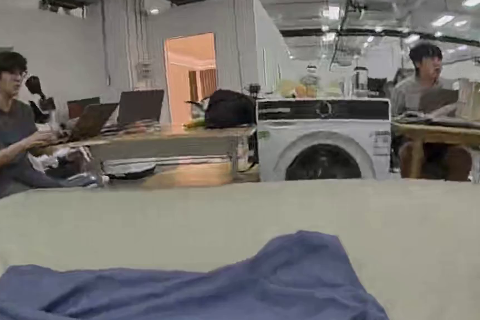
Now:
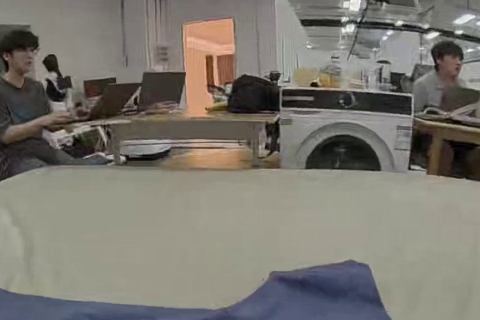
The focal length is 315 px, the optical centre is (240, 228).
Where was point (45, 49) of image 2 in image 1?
[30, 71]
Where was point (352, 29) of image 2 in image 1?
[333, 37]
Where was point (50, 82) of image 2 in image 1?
[33, 104]
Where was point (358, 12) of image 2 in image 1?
[337, 20]
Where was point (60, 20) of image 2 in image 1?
[42, 41]
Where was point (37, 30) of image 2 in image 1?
[24, 51]
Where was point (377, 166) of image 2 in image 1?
[358, 173]
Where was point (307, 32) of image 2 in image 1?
[288, 43]
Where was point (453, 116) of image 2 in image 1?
[432, 118]
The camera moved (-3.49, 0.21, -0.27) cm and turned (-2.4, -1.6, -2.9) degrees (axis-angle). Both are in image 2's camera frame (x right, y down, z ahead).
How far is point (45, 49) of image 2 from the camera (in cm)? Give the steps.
Same point in image 1: (30, 71)
Lens distortion: too large to triangulate
Estimated depth: about 396.0 cm
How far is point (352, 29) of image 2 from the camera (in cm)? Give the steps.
Same point in image 1: (333, 37)
Lens distortion: too large to triangulate
Estimated depth: about 670.2 cm
